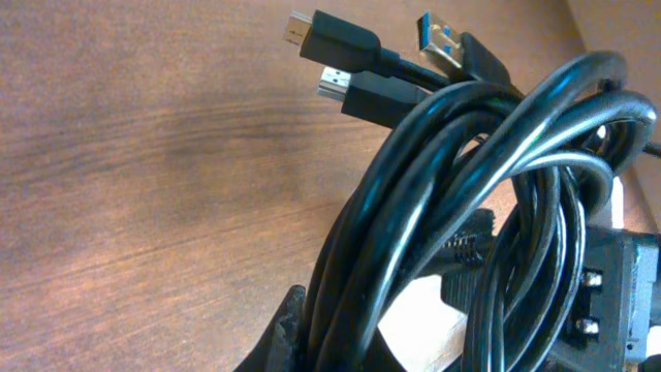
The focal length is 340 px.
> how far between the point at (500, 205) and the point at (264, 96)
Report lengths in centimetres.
around 33.6 cm
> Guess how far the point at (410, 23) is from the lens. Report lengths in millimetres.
around 443 mm
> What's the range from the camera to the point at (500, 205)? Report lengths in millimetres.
around 446 mm
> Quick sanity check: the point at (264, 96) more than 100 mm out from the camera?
yes
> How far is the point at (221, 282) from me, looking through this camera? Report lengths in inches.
around 9.8 in
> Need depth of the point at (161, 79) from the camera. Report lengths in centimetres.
around 26.3 cm
